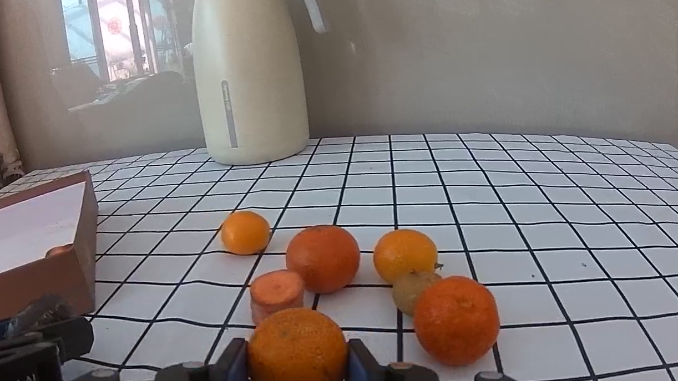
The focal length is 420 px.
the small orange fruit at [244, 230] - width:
3.4 cm
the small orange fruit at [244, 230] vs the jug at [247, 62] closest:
the small orange fruit
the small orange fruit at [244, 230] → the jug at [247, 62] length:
24.6 cm
